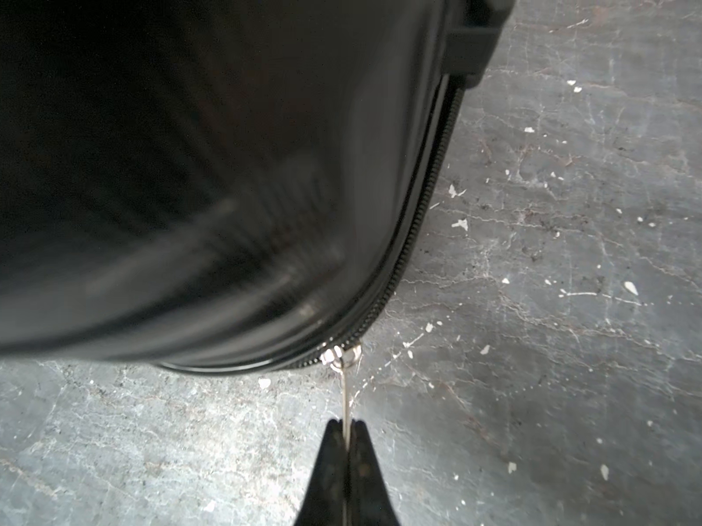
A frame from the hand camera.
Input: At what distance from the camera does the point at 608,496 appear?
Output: ~162 millimetres
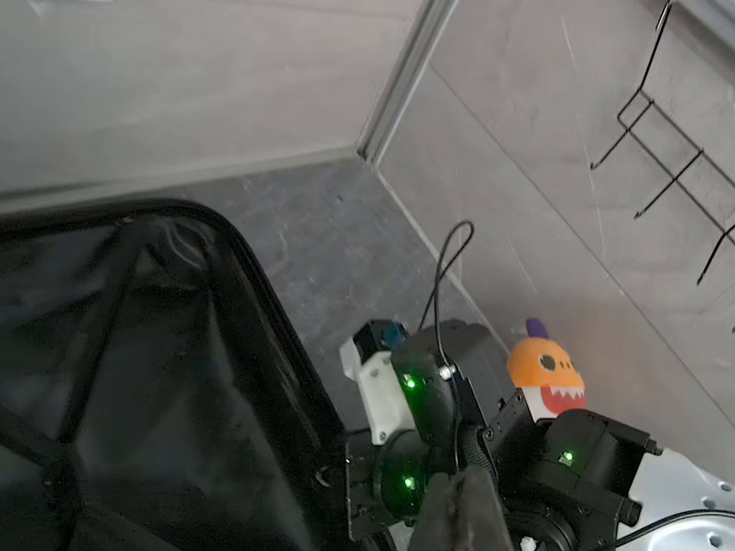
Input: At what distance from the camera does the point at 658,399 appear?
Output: ~594 millimetres
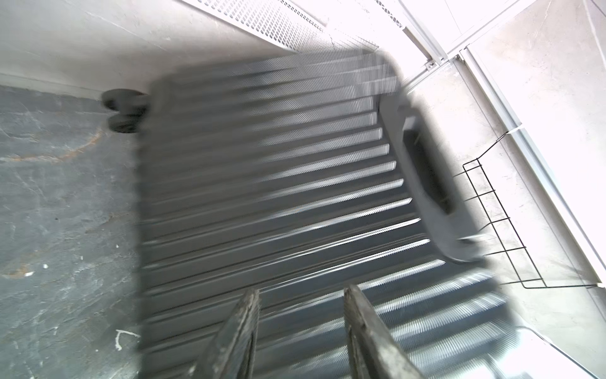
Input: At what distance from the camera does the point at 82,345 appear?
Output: ~282 millimetres
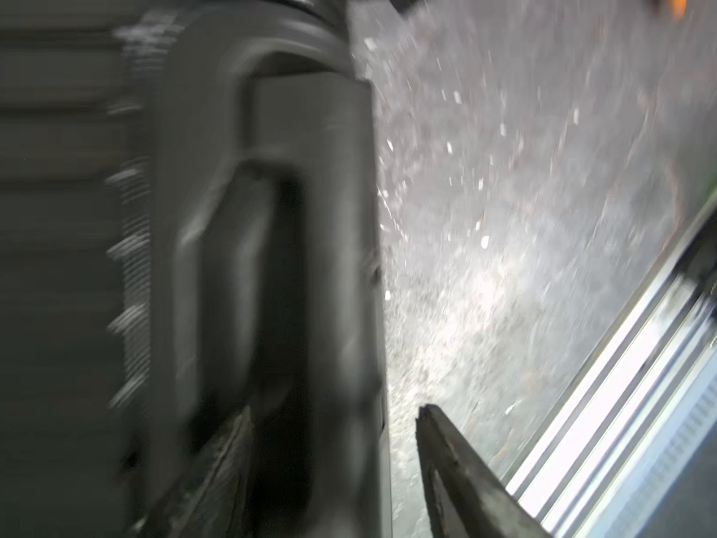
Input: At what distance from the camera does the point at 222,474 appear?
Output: ~71 millimetres
